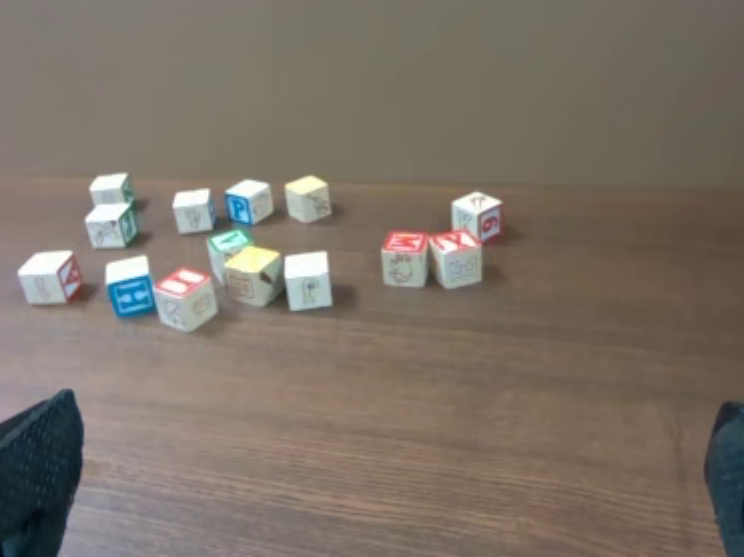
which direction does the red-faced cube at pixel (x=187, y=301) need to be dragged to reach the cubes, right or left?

Right.

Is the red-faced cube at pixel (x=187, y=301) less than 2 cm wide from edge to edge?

No.

